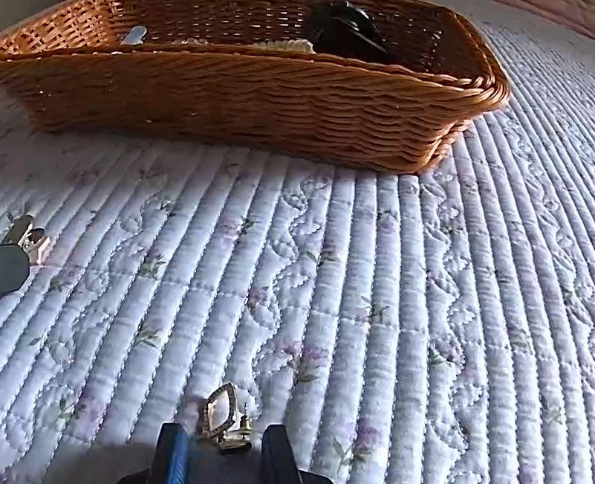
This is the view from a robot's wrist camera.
> is the quilted bed near (526, 347) behind the spot at pixel (255, 36) depth-wise
Yes or no?
no
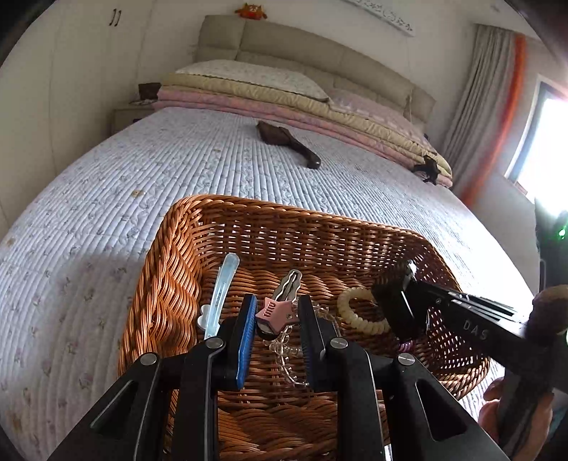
> is the spot at pixel (354, 145) behind the pale blue clip near (221, 295) depth-wise
Yes or no?
yes
